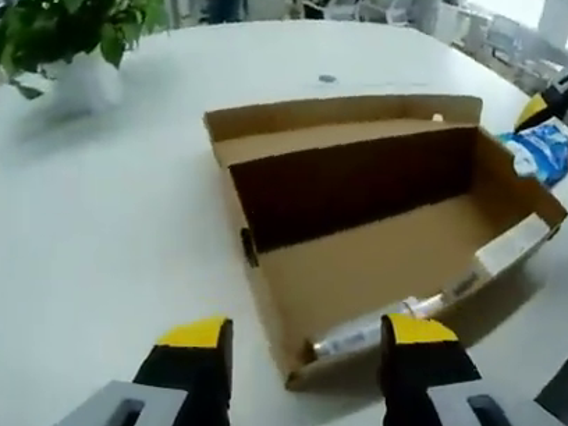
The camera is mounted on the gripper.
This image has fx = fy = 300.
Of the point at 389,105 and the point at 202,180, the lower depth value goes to the point at 202,180.
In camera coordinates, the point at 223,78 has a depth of 52.7 centimeters.
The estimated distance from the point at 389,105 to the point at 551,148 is 31.5 centimeters.
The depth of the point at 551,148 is 33.9 centimeters.
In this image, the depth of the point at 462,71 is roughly 67.8 centimeters.
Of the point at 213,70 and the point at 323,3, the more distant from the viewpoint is the point at 323,3.
